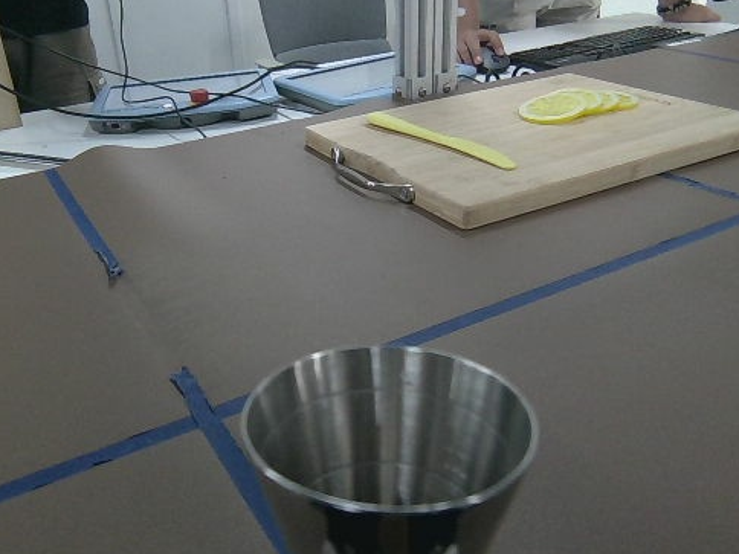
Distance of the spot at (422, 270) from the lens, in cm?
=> 42.8 cm
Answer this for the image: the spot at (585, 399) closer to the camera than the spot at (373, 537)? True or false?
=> false
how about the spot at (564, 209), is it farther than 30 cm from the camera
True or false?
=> true
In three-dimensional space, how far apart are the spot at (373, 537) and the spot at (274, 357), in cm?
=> 20.1 cm
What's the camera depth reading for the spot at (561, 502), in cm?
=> 26.6 cm
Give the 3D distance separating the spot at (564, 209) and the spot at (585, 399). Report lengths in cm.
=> 21.3 cm
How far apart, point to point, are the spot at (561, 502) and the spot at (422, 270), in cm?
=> 18.8 cm
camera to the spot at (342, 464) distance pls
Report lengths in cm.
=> 20.6 cm
